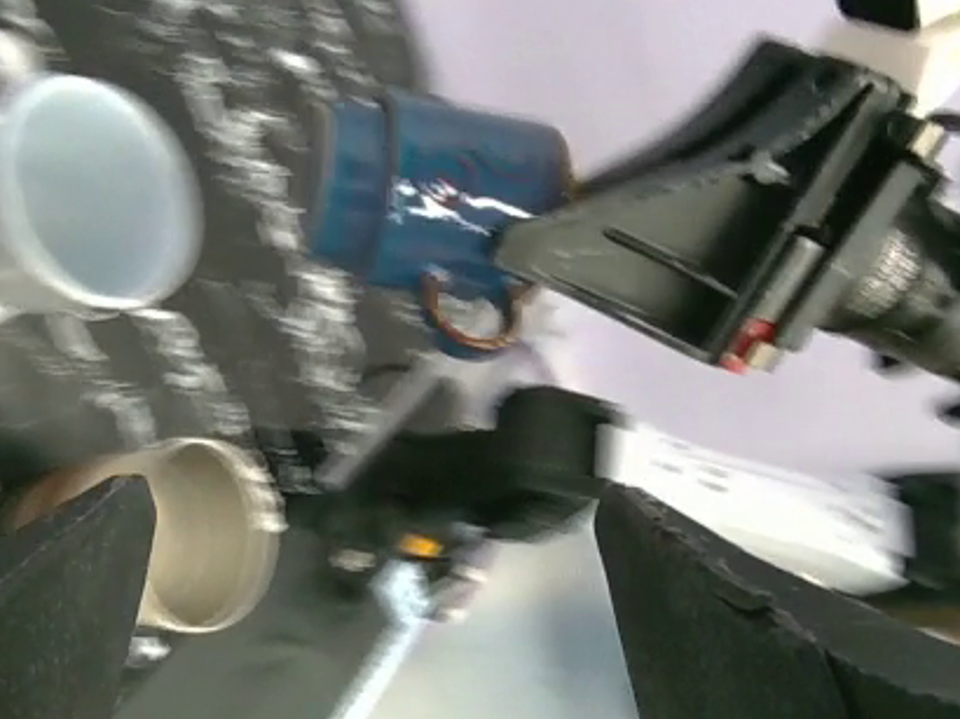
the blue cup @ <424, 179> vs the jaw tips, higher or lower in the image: higher
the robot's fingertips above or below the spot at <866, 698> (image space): above
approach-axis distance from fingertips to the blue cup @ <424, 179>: 14.3 centimetres
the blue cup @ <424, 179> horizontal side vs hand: right
